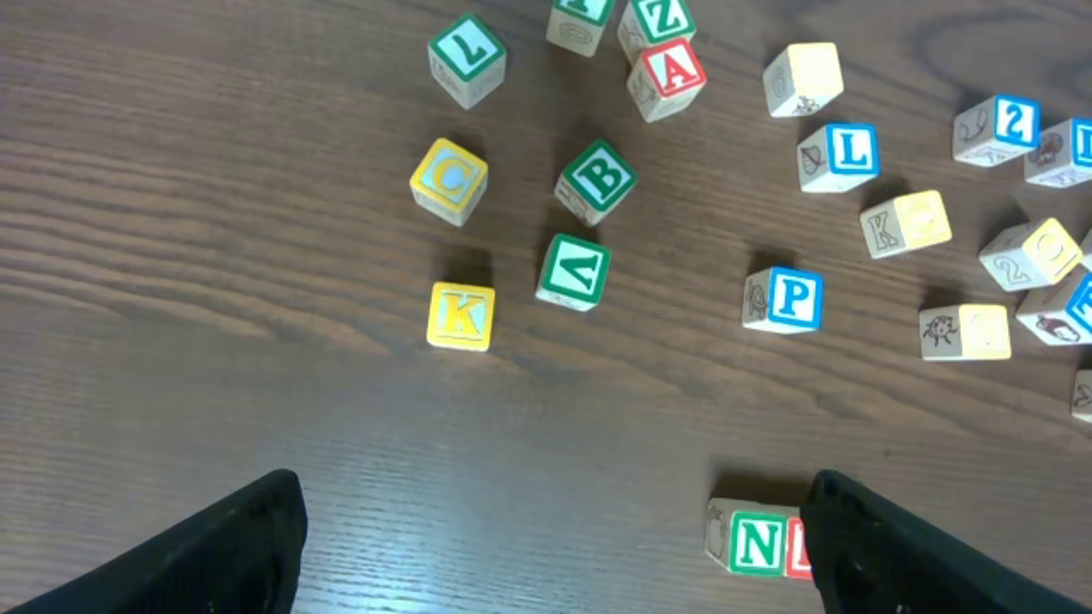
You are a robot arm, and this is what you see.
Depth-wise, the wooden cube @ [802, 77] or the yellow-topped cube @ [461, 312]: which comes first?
the yellow-topped cube
